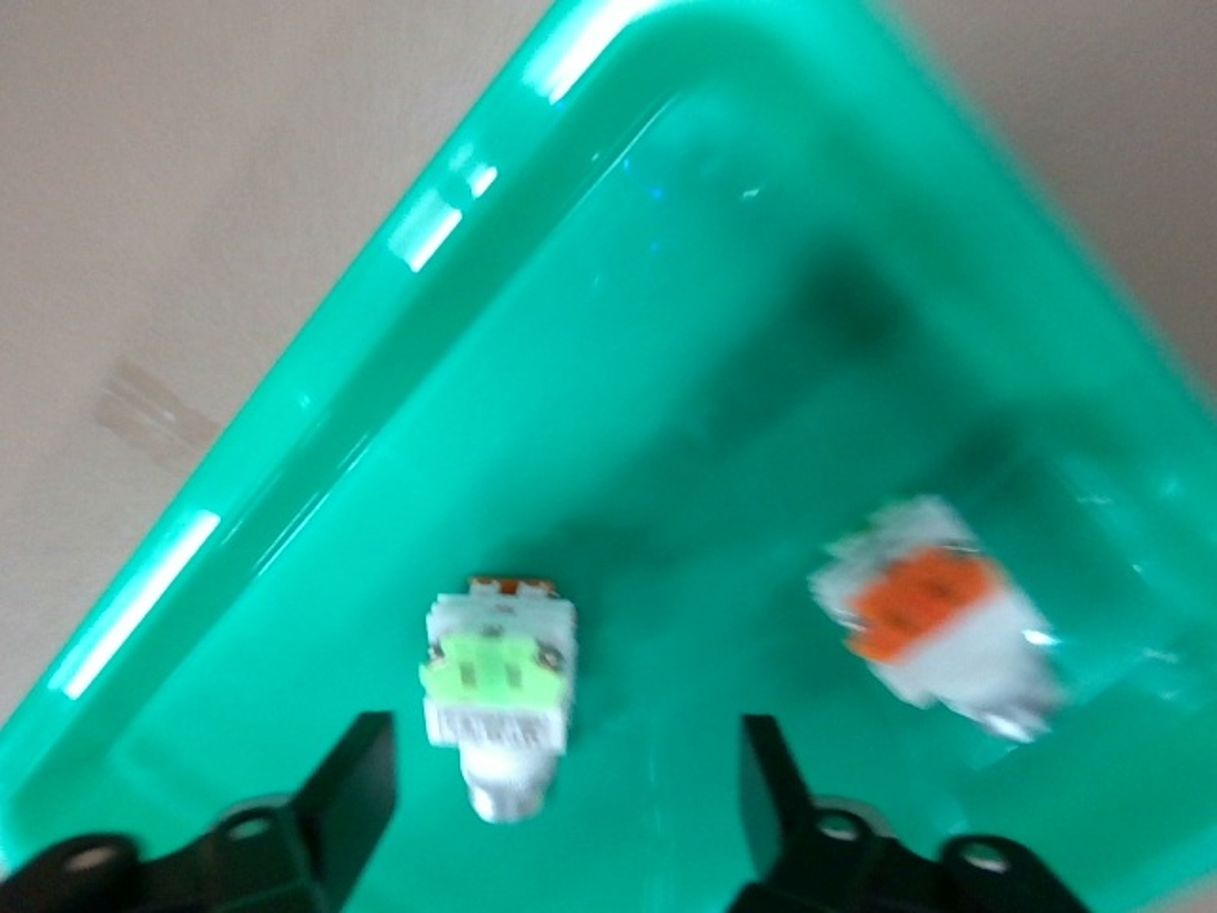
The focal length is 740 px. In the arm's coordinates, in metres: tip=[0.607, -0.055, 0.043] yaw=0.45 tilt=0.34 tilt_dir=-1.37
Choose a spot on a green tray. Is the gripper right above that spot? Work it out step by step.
Green tray: at (712, 295)
Spot straight below the gripper: (593, 610)
Error right in the picture ≈ 0.031 m
Error up in the picture ≈ 0.089 m
Picture right, in the arm's axes = (cos(yaw), sin(yaw)) = (cos(0.45), sin(0.45)) = (0.900, 0.435)
Picture up, in the arm's axes = (-sin(yaw), cos(yaw)) = (-0.435, 0.900)
Move = error right × picture right + error up × picture up = 0.031 × (0.900, 0.435) + 0.089 × (-0.435, 0.900) = (-0.011, 0.094) m
Goal = tip + move = (0.607, -0.055) + (-0.011, 0.094) = (0.596, 0.039) m
Distance to move = √((-0.011)² + 0.094²) = 0.095 m
Lined up (within 0.02 m)? 0.095 ≥ 0.02, so no
